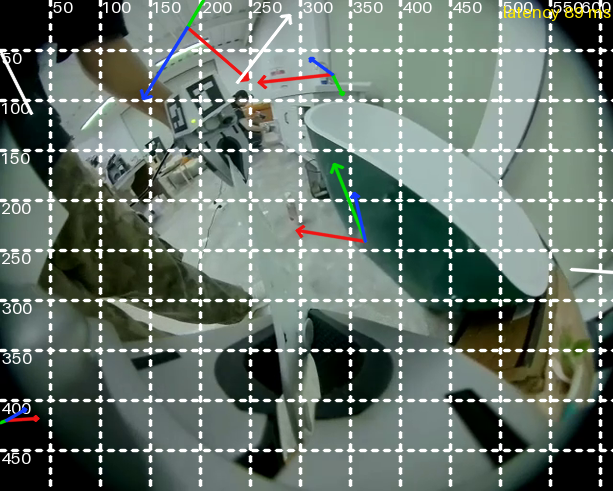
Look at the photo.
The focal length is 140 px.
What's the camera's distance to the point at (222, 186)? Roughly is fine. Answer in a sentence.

The camera is separated from the point at (222, 186) by 1.6m.

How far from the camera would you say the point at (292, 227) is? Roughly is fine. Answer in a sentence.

The camera is separated from the point at (292, 227) by 1.1m.

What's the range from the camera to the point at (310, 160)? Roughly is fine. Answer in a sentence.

The range from the camera to the point at (310, 160) is 1.3m.

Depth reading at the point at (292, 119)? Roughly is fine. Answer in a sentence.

The distance between the lens and the point at (292, 119) is 1.2m.

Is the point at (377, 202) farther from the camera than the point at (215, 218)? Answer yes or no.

no

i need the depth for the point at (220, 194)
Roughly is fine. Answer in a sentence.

The camera sees the point at (220, 194) at a depth of 1.5m.

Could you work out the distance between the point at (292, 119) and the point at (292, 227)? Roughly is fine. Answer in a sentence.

The direct distance between the point at (292, 119) and the point at (292, 227) works out to 1.1m.

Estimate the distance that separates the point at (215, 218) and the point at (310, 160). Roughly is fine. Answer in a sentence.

In the real scene, the point at (215, 218) and the point at (310, 160) are separated by 1.1m, point to point.

